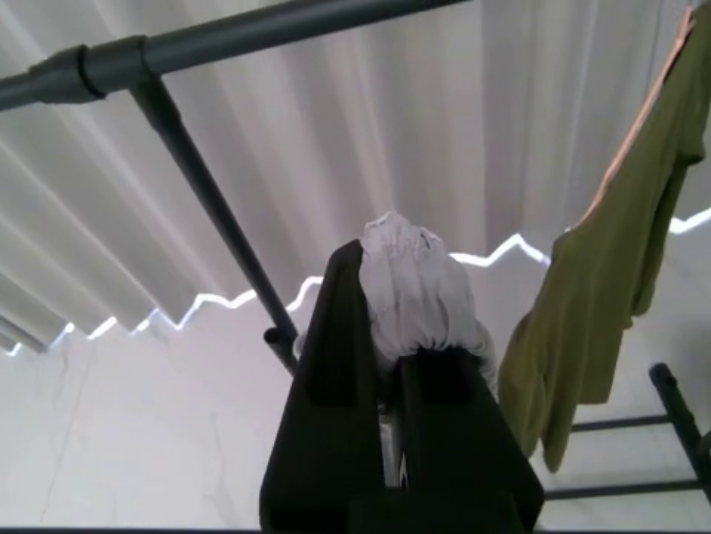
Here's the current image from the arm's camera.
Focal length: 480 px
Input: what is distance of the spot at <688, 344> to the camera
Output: Approximately 4.1 feet.
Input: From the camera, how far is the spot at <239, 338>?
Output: Somewhere near 5.1 feet.
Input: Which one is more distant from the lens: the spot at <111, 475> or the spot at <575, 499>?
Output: Probably the spot at <111, 475>.
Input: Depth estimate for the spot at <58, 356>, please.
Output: 5.4 feet or so.
